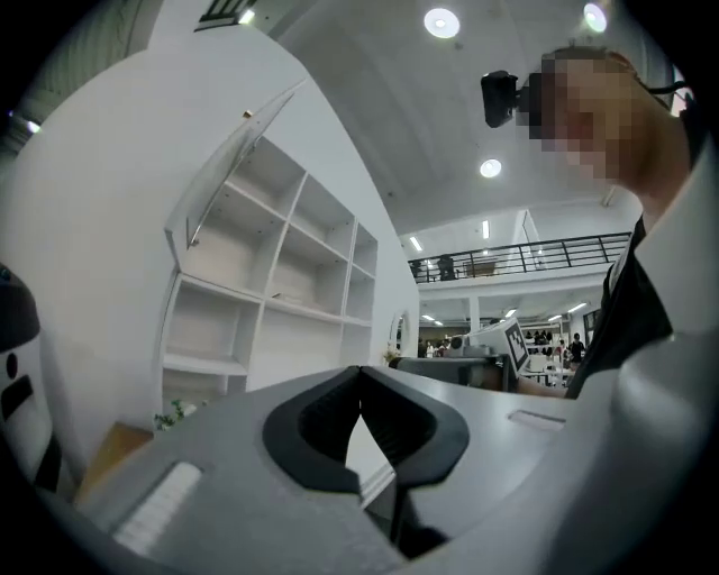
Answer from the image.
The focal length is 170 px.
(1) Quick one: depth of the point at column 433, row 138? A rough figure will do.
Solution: 333 cm
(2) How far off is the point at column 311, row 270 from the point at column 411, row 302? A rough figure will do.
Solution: 188 cm
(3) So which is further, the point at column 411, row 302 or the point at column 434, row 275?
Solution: The point at column 434, row 275
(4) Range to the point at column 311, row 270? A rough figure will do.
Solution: 101 cm
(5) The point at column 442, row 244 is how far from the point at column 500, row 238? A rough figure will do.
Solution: 214 cm
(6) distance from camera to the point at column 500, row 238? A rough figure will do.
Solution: 482 cm
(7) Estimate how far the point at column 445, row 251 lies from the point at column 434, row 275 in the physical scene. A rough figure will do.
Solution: 187 cm
